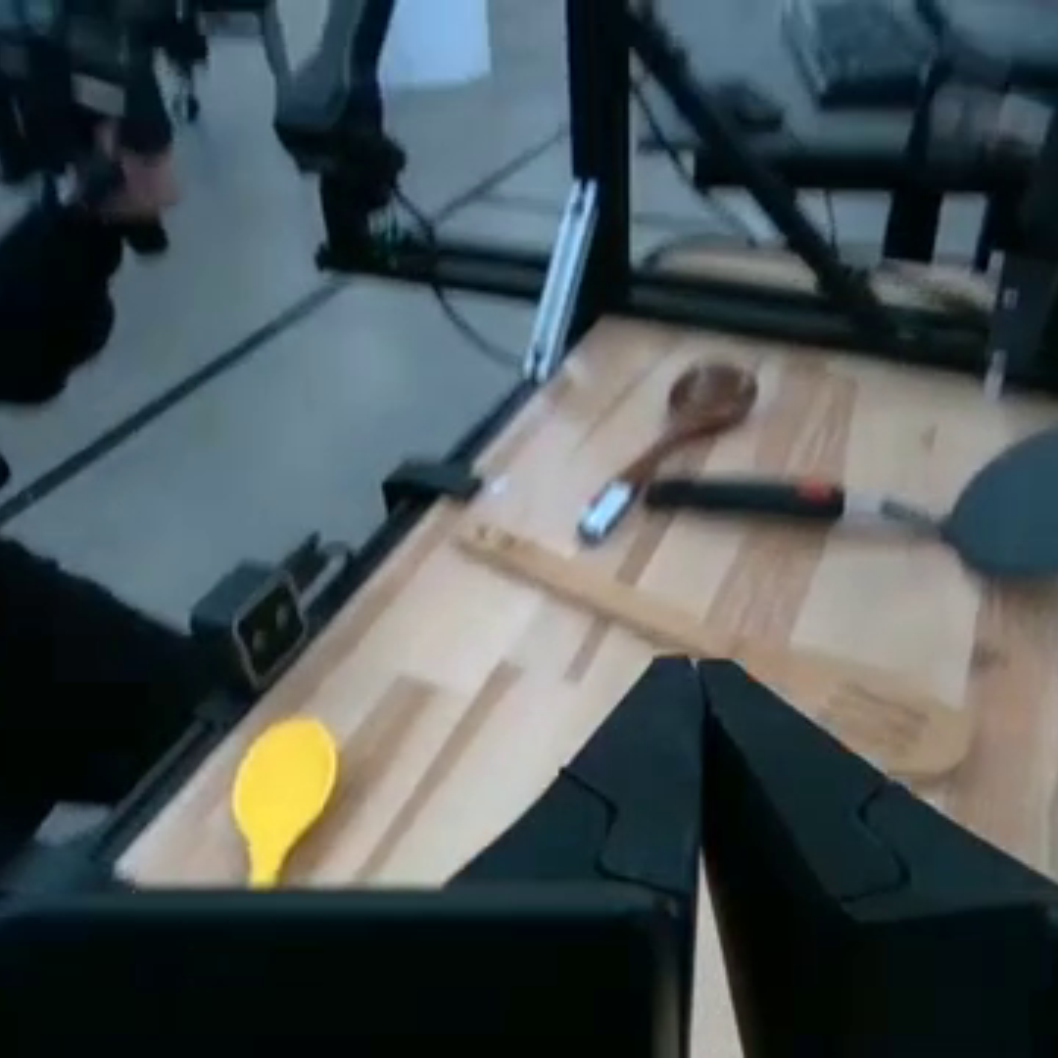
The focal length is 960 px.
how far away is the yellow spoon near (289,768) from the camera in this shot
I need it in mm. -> 422 millimetres
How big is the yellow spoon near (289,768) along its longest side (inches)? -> 2.5 inches
